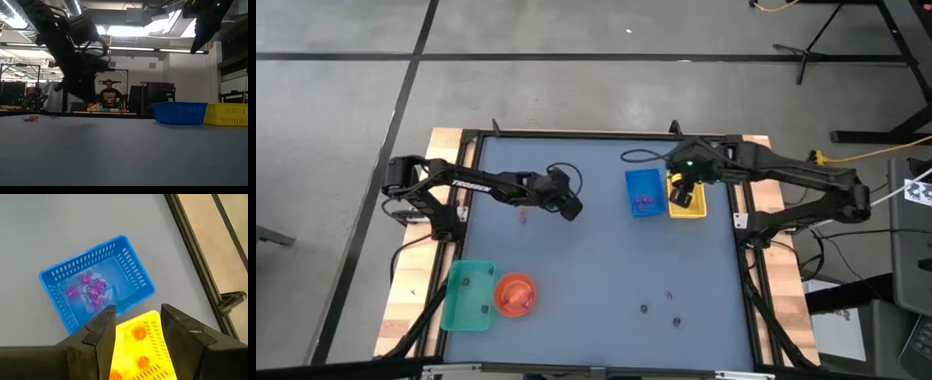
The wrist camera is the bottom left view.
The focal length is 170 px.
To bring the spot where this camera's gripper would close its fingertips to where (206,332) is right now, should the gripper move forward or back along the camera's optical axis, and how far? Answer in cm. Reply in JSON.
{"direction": "back", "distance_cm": 4.2}

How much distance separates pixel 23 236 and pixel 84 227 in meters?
0.110

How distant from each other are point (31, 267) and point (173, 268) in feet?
0.916

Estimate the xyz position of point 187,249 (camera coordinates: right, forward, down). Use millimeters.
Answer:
(143, 377, -83)

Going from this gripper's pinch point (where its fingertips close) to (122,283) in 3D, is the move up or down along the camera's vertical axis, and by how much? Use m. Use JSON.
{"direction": "up", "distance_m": 0.025}

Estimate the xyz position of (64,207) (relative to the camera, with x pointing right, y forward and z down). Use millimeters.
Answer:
(-115, 319, -155)

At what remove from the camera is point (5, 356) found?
0.034m

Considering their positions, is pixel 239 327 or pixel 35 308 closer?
pixel 35 308

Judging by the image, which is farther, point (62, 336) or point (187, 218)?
point (187, 218)

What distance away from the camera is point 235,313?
1423 mm

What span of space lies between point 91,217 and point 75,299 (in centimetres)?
16.5

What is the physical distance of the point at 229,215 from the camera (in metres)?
1.577

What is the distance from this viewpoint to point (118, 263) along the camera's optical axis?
1.076ft

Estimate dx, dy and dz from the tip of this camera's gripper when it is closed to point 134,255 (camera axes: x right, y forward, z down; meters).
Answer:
(0.009, 0.170, -0.071)

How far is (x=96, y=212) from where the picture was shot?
1.097 feet

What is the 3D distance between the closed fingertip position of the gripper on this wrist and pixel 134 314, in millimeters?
216

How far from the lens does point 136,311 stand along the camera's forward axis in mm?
325

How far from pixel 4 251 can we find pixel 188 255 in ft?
1.186

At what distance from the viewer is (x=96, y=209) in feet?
1.101

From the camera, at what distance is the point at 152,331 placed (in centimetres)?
30.3

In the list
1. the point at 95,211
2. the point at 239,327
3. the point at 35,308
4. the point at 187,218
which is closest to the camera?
the point at 35,308

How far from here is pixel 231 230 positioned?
5.100 ft

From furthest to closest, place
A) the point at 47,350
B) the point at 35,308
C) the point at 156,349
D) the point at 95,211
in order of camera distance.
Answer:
1. the point at 95,211
2. the point at 156,349
3. the point at 35,308
4. the point at 47,350

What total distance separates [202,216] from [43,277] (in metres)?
1.610

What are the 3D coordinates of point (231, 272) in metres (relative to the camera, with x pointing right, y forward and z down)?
(0.948, 1.480, -0.130)

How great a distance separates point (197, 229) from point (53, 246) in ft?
4.746

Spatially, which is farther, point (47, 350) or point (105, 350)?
point (105, 350)
